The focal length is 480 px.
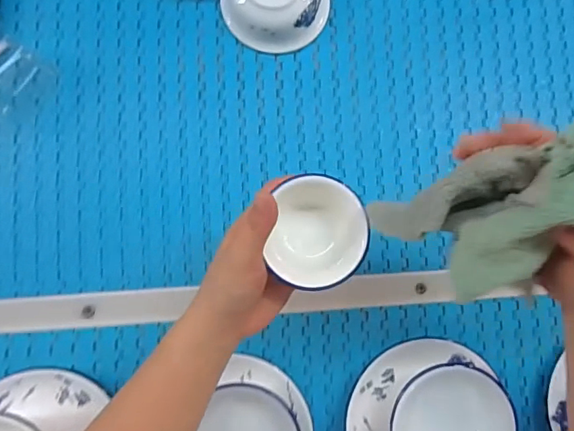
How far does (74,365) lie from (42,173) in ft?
0.614

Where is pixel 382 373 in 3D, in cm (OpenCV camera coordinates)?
(9.5, 15.1, 45.9)

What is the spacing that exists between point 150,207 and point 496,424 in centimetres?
38.8

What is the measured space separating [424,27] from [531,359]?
0.364 m

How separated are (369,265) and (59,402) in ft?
1.019

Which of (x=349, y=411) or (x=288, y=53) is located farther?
(x=288, y=53)

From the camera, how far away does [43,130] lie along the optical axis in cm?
51.4

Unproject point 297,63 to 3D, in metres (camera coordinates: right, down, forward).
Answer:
(0.014, -0.159, 0.497)

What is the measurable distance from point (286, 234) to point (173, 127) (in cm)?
19.7

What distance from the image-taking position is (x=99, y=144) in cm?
50.8

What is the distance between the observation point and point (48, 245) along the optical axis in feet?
1.664

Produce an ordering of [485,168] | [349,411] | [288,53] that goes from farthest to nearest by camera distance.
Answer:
1. [288,53]
2. [349,411]
3. [485,168]

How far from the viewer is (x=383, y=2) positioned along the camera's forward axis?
0.495 meters

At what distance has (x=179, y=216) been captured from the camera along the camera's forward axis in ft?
1.628

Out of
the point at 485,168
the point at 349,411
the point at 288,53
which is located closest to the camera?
the point at 485,168

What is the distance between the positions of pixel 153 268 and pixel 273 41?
25.3cm

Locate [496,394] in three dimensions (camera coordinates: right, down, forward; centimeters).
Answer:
(19.4, 16.4, 42.2)

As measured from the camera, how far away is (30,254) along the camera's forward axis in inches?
19.98

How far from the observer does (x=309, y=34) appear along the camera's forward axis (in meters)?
0.490

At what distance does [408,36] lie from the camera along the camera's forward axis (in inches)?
19.33

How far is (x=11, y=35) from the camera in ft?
1.711

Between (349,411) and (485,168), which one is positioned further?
(349,411)
